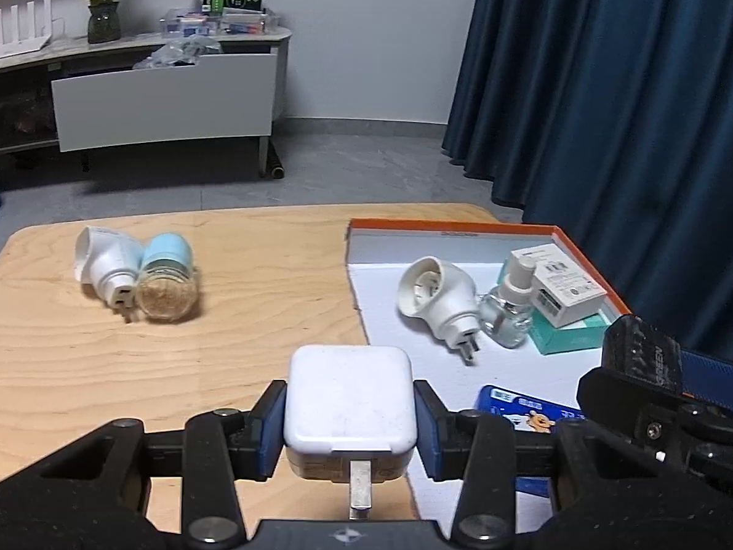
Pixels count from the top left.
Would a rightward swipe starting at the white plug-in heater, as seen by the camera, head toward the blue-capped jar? no
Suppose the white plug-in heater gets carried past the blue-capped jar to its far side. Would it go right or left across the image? left
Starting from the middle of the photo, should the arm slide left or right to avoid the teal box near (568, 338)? left
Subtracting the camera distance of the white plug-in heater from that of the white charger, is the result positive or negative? negative
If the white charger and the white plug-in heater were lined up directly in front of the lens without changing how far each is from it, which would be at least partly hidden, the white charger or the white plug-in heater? the white plug-in heater
